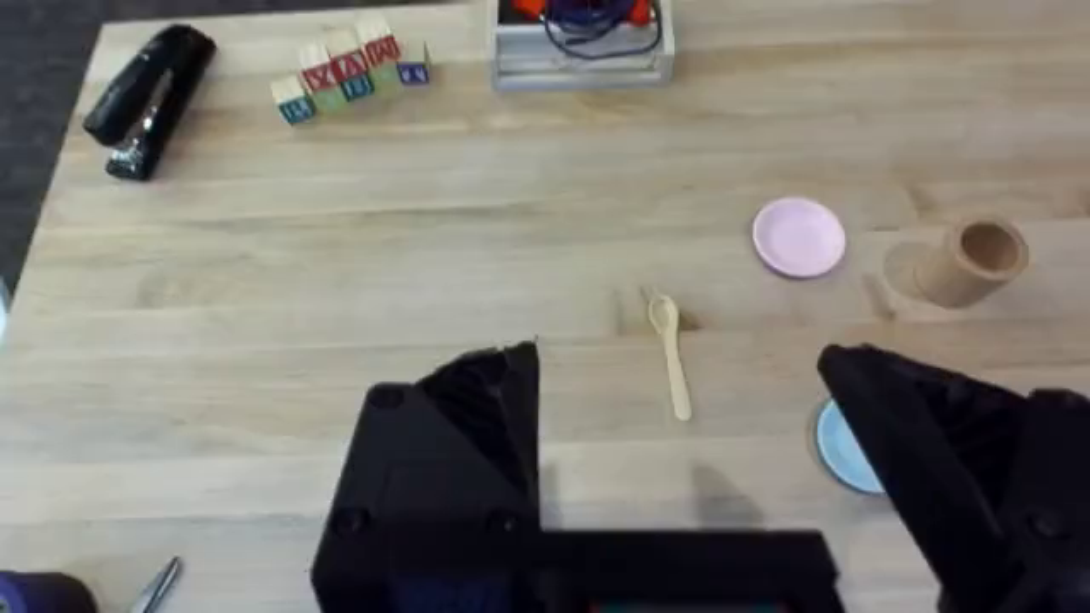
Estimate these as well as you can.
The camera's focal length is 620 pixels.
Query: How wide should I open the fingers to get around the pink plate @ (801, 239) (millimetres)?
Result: 80 millimetres
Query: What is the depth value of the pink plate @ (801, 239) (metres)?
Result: 0.554 metres
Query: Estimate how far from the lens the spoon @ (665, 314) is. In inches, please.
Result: 21.2 inches
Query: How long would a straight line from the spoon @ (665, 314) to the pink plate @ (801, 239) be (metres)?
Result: 0.143 metres
